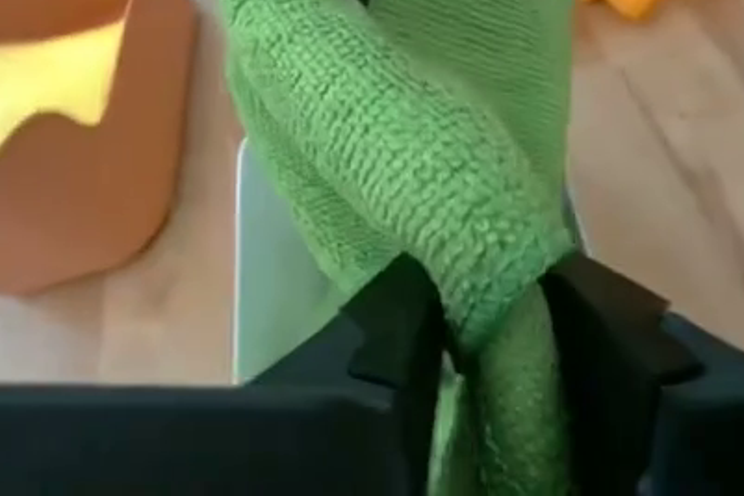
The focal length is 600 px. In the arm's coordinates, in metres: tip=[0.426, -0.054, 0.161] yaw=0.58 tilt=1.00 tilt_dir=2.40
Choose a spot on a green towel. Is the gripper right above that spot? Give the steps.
Green towel: at (487, 314)
Going straight down, the gripper lands at: (486, 273)
Gap right in the image ~ 0.005 m
Gap up in the image ~ -0.015 m
Image right, in the arm's axes = (cos(yaw), sin(yaw)) = (cos(0.58), sin(0.58)) = (0.836, 0.548)
Image up, in the arm's axes = (-sin(yaw), cos(yaw)) = (-0.548, 0.836)
Move = gap right * image right + gap up * image up = 0.005 * (0.836, 0.548) + (-0.015) * (-0.548, 0.836) = (0.012, -0.010) m
Target = tip + move = (0.426, -0.054) + (0.012, -0.010) = (0.438, -0.064) m
Length of the move = sqrt(0.012**2 + (-0.010)**2) = 0.016 m
Lined up (within 0.02 m)? 0.016 < 0.02, so yes
